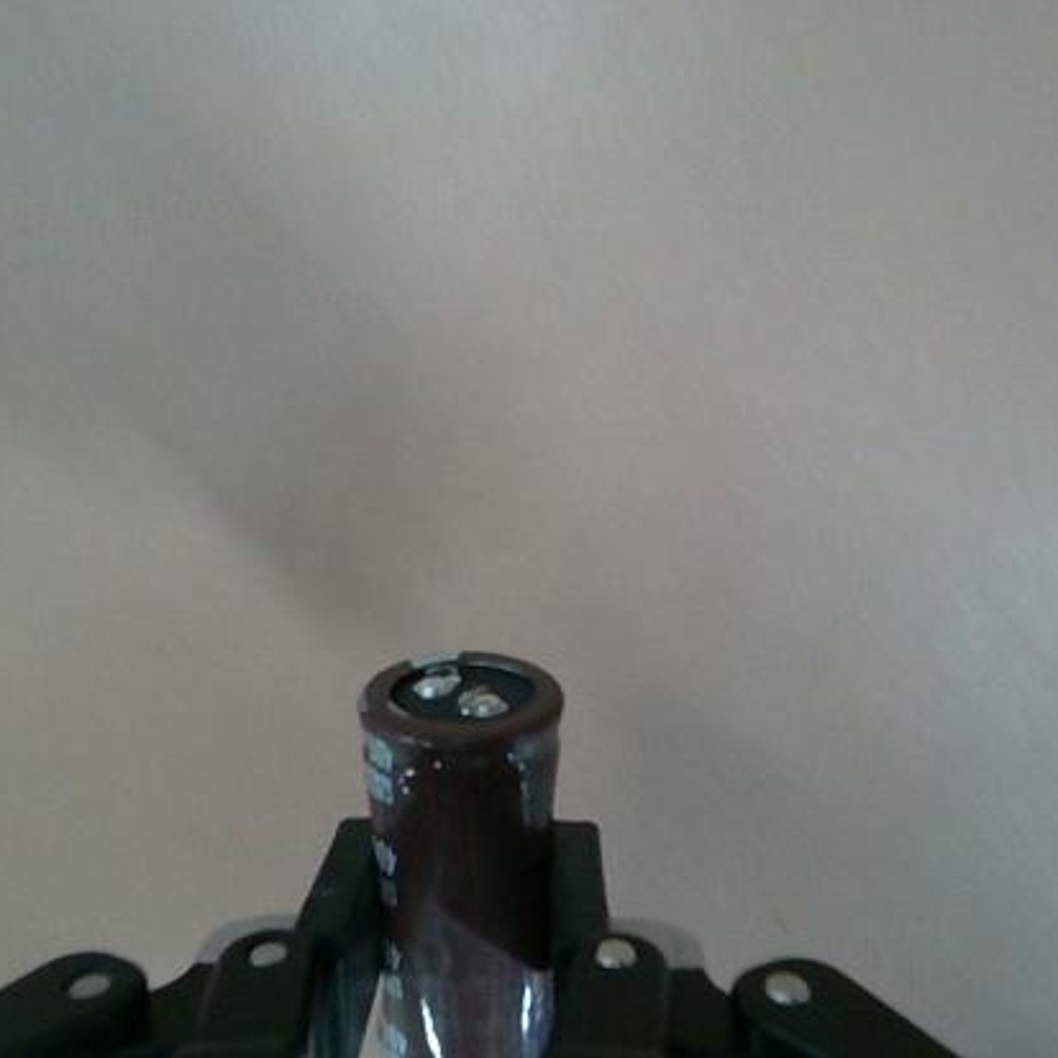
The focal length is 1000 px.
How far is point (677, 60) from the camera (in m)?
0.219
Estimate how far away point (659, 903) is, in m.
0.271
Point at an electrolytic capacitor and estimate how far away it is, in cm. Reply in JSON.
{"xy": [464, 862], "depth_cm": 13.7}
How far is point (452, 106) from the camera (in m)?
0.226
